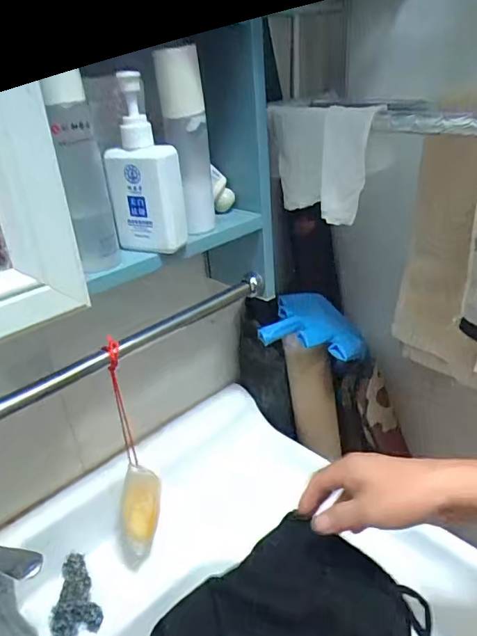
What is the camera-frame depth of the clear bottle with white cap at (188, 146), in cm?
46.5
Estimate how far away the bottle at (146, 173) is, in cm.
43.2
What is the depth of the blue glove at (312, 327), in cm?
67.7
